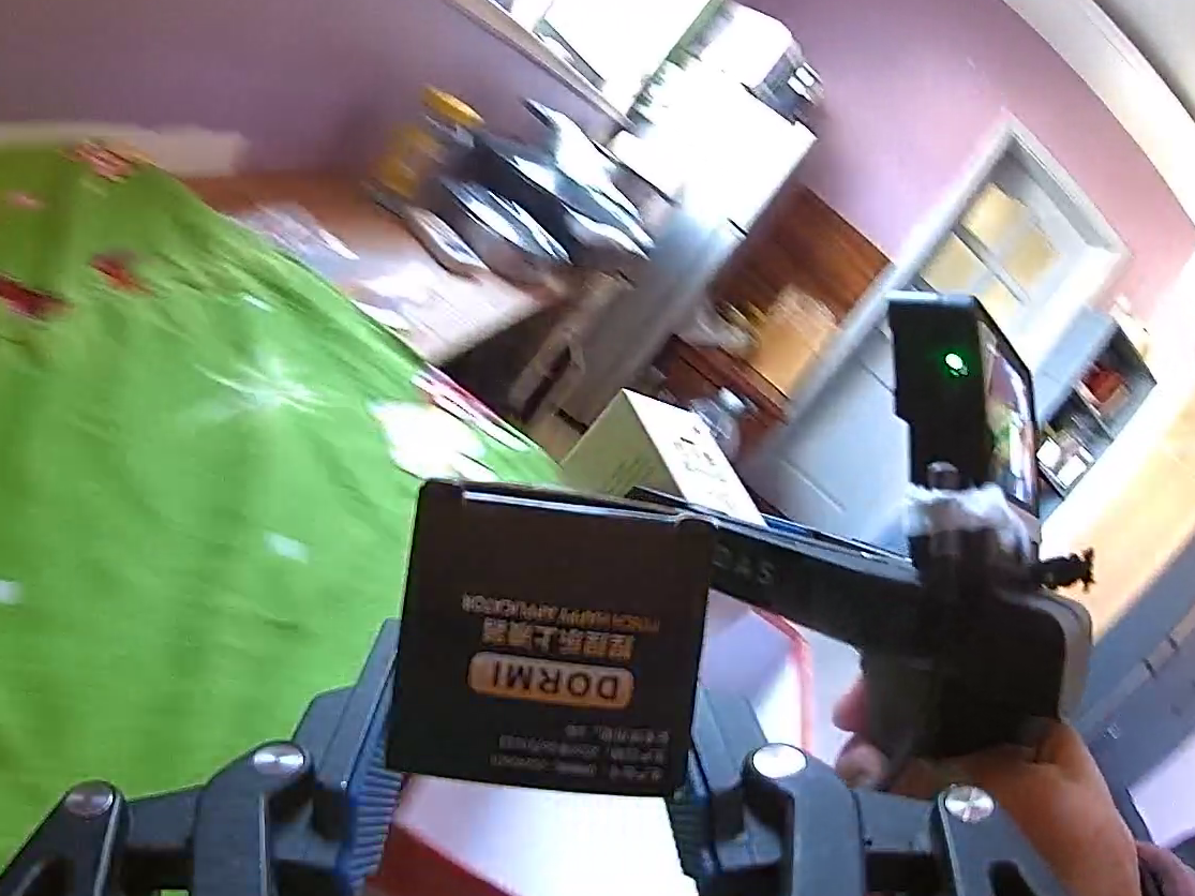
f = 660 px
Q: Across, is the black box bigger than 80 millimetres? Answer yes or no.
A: No.
